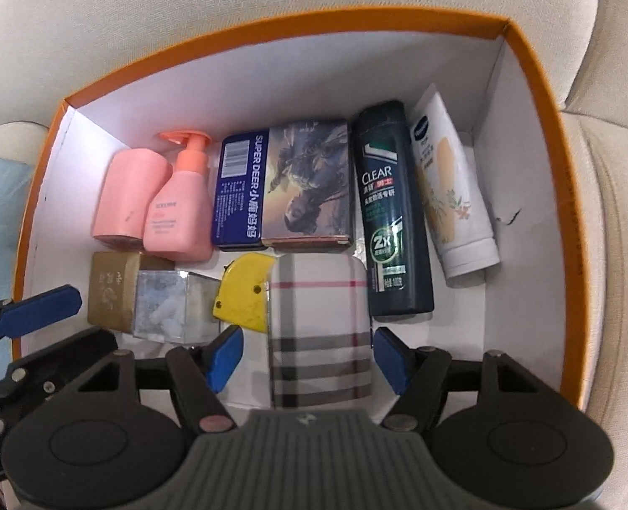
What distance separates the surface at (211, 91) from the camera? (Unit: centimeters) I'd say 17.8 cm.
Which is nearer in depth, the surface at (290, 226) or the orange-rimmed white box located at (537, 115)? It's the orange-rimmed white box located at (537, 115).
is the surface at (214, 231) nearer to camera compared to the surface at (425, 301)
(Y/N) N.
